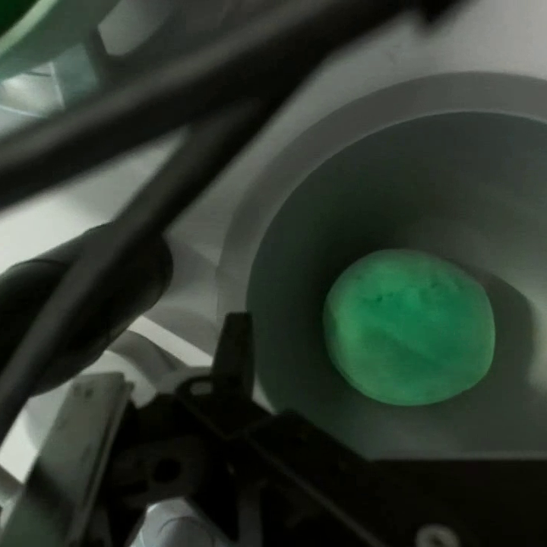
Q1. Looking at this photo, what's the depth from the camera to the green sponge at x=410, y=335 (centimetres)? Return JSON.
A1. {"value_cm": 19.4}

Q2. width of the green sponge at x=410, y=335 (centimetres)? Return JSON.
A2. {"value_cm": 6.1}

